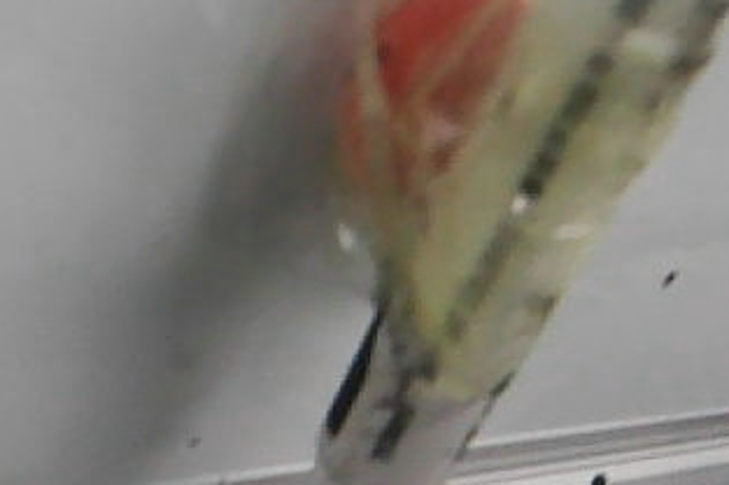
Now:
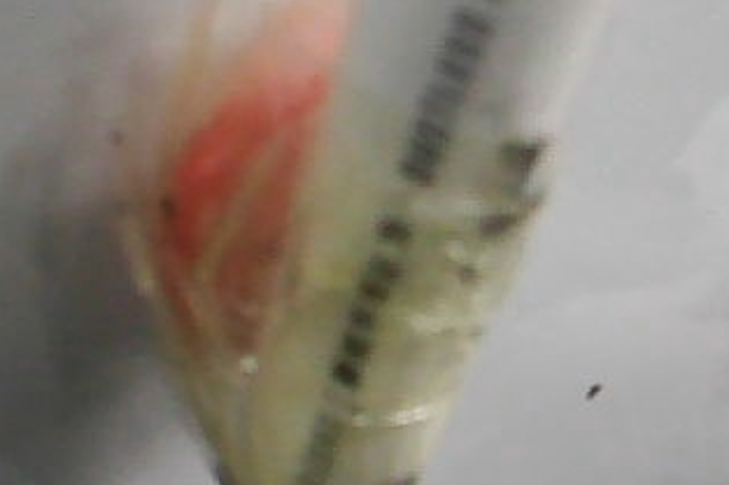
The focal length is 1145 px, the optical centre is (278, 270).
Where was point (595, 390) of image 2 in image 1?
[675, 273]
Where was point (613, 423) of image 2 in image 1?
[692, 307]
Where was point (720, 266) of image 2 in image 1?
out of view
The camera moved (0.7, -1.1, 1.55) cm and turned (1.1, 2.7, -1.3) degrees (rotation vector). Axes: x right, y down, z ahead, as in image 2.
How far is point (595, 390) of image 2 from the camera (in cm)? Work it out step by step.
In image 1: (675, 273)
Lens distortion: small
Corrected for the turn = (675, 273) rotated by (-1.1, -2.7, 1.3) degrees = (615, 303)
Shift in y = 303 - 390 = -87 px
Pixels from centre = 303 - 270 = 33 px
Depth = (focal length * move down - pixels from centre * move ahead) / shift = (1145 * (-1.1) - 33 * 1.55) / (-87) = (-1259.5 - 51.15) / (-87) = -1310.65 / (-87) = 15.1 cm
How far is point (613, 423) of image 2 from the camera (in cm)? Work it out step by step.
In image 1: (692, 307)
Lens distortion: small
Corrected for the turn = (692, 307) rotated by (-1.1, -2.7, 1.3) degrees = (631, 337)
Shift in y = 337 - 423 = -86 px
Pixels from centre = 337 - 270 = 67 px
Depth = (focal length * move down - pixels from centre * move ahead) / shift = (1145 * (-1.1) - 67 * 1.55) / (-86) = (-1259.5 - 103.85) / (-86) = -1363.35 / (-86) = 15.9 cm
